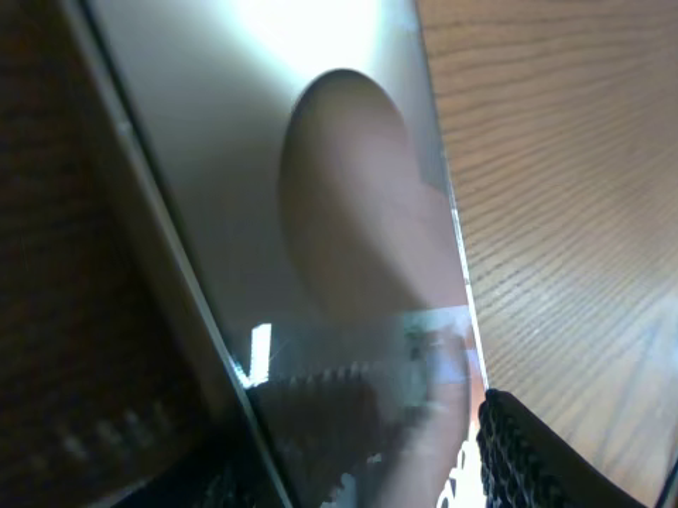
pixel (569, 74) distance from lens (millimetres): 159
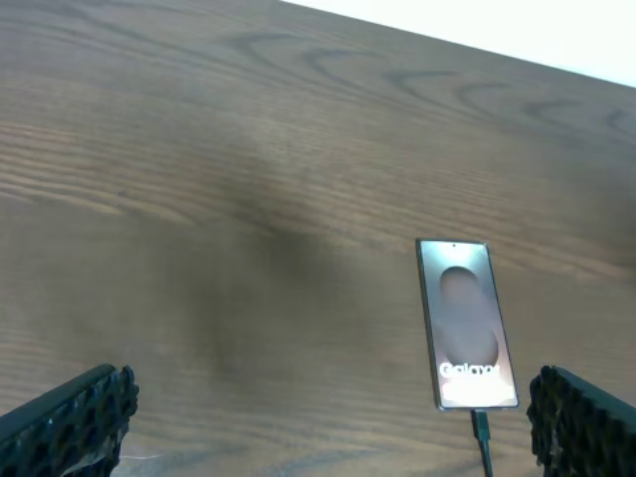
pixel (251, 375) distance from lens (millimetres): 347
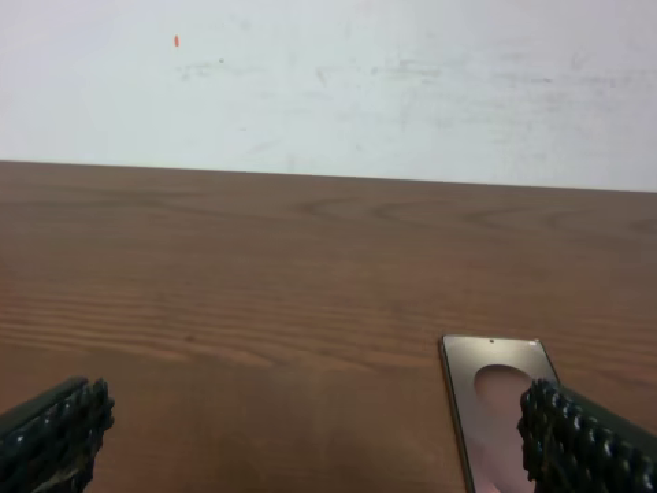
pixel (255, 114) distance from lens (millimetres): 576
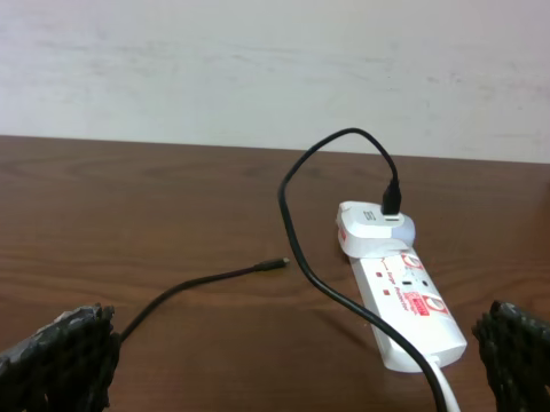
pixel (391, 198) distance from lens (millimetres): 344
